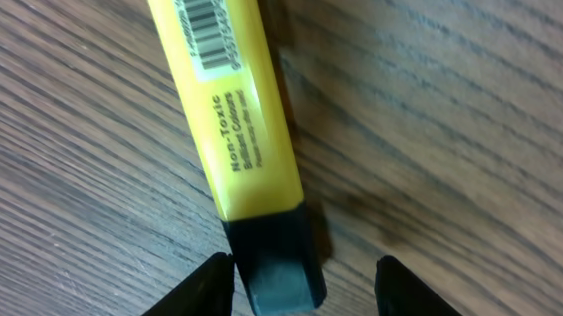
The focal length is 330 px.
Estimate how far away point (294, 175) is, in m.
0.09
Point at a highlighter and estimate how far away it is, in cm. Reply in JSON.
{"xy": [204, 8], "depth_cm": 7.2}
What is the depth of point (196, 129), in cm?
8.0
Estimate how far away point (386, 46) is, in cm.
8.8
